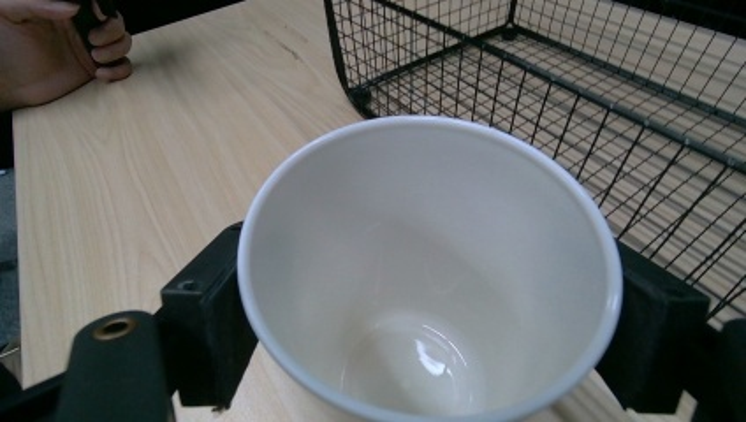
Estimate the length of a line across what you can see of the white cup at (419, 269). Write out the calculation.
True size: about 6.7 cm
Edge pixels: (238, 269), (620, 269)
Size in pixels = 620 - 238 = 382 px
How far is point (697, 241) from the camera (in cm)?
21.3
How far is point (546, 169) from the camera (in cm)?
8.0
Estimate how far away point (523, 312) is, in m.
0.092
